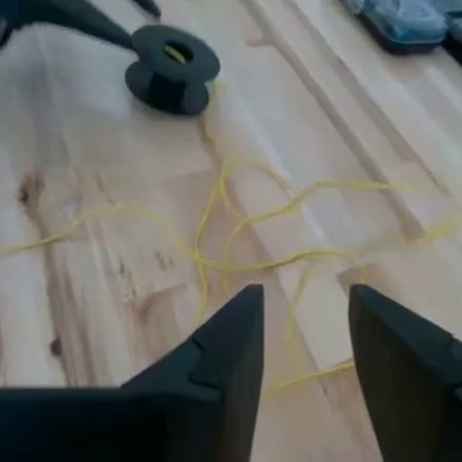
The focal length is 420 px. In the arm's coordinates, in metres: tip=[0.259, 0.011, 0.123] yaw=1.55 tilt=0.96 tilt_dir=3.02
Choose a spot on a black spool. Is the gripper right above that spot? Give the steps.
Black spool: at (167, 81)
Going straight down, the gripper lands at: (253, 411)
Offset right in the image ~ -0.076 m
Offset up in the image ~ 0.223 m
Image right, in the arm's axes = (cos(yaw), sin(yaw)) = (cos(1.55), sin(1.55)) = (0.021, 1.000)
Image up, in the arm's axes = (-sin(yaw), cos(yaw)) = (-1.000, 0.021)
Move = offset right * image right + offset up * image up = -0.076 * (0.021, 1.000) + 0.223 * (-1.000, 0.021) = (-0.225, -0.071) m
Target = tip + move = (0.259, 0.011) + (-0.225, -0.071) = (0.034, -0.060) m
Length of the move = sqrt((-0.225)**2 + (-0.071)**2) = 0.236 m
Lined up (within 0.02 m)? 0.236 >= 0.02, so no
